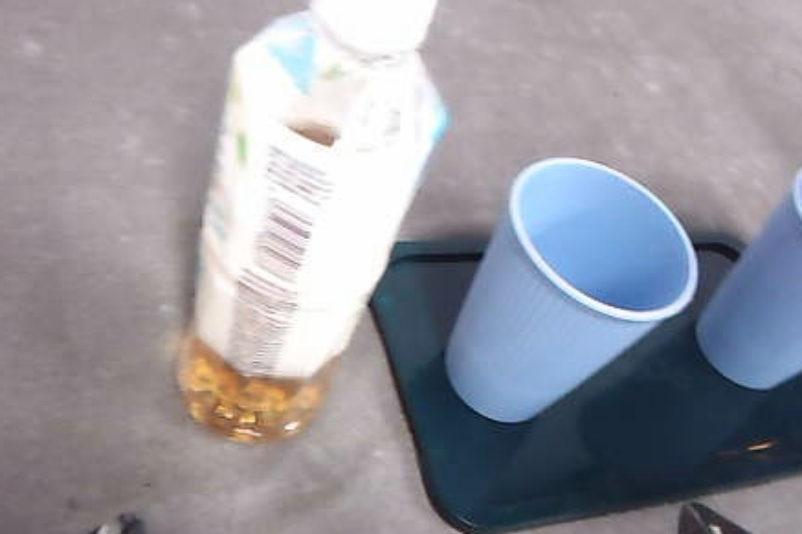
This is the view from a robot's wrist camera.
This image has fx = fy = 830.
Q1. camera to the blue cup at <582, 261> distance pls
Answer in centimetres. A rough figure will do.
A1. about 38 centimeters

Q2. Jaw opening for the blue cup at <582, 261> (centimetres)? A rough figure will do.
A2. about 7 centimeters

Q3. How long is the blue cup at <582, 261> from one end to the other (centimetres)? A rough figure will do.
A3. about 12 centimeters

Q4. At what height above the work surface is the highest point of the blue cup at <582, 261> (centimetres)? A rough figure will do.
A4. about 11 centimeters

